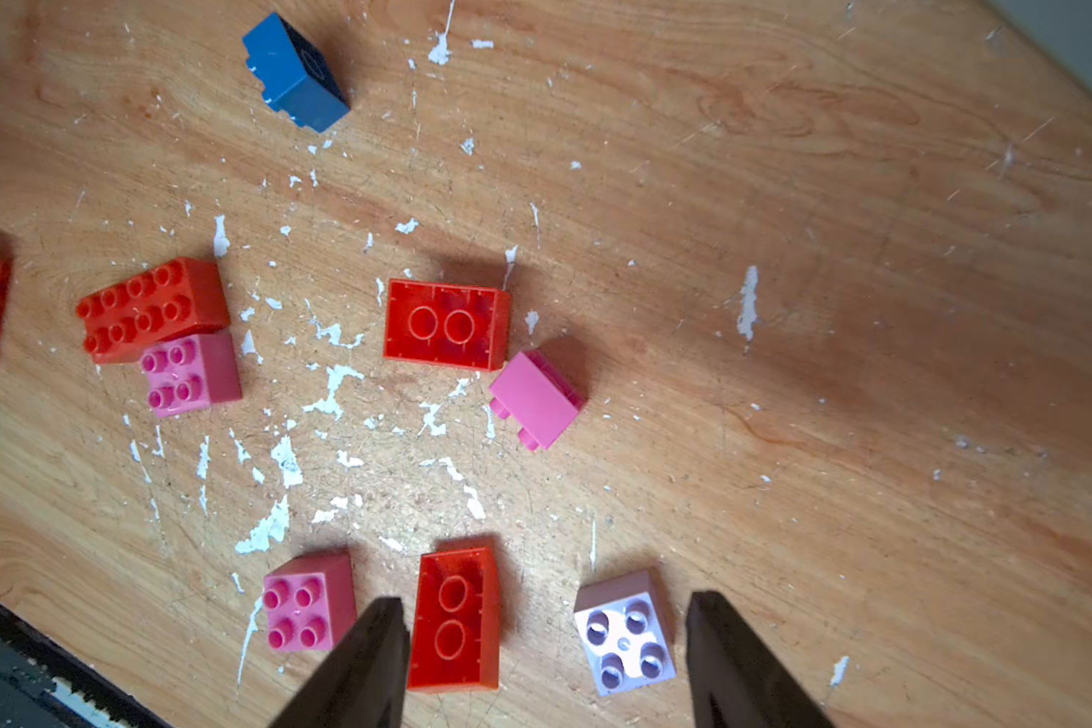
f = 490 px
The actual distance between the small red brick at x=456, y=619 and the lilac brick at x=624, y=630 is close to 7 cm.
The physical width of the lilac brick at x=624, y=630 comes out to 3 cm.
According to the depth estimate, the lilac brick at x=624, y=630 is 19 cm from the camera.
